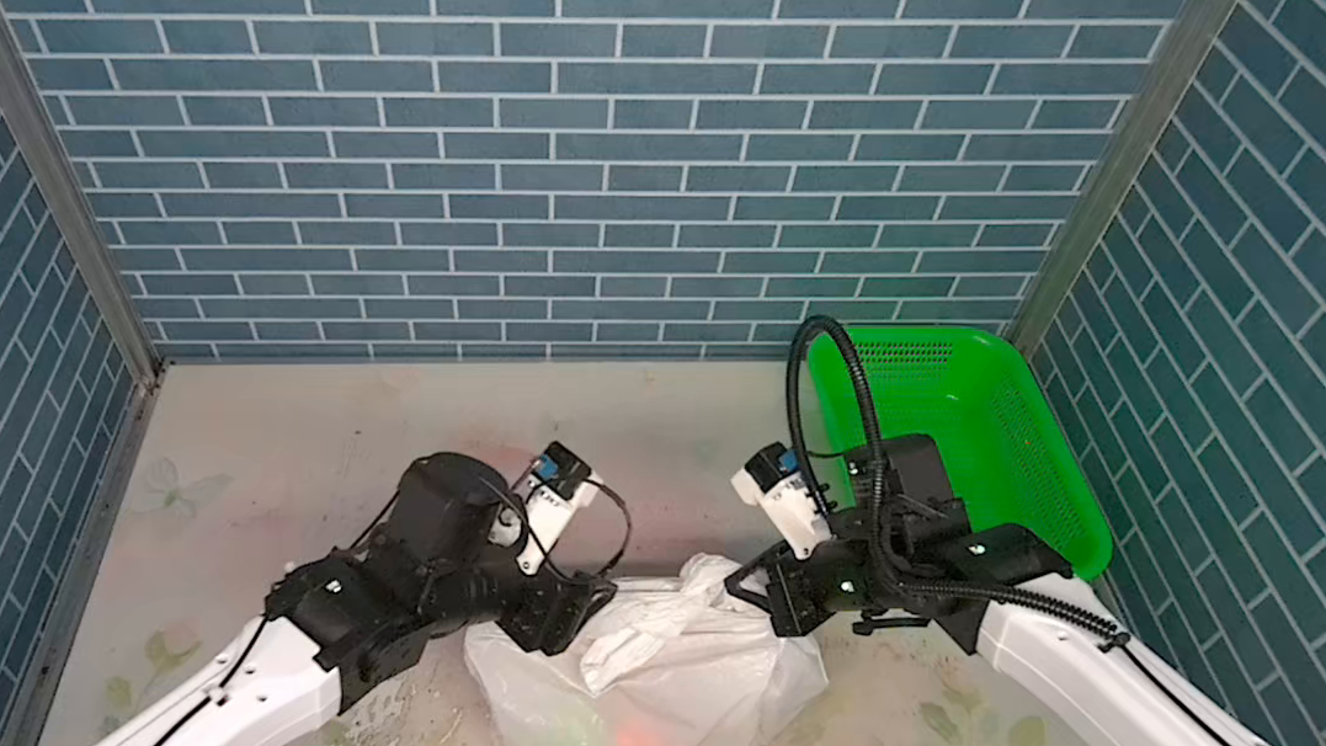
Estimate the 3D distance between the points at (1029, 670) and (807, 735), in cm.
39.4
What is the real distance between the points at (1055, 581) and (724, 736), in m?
0.35
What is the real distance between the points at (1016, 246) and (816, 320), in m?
0.64
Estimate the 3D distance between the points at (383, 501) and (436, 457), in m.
0.51
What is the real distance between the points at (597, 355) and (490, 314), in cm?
16.4
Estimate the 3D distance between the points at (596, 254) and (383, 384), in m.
0.34
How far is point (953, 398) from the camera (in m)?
1.20
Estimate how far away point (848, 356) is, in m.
0.63
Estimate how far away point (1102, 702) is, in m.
0.50
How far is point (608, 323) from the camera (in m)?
1.24
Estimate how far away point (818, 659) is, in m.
0.83
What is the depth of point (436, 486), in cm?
56.5
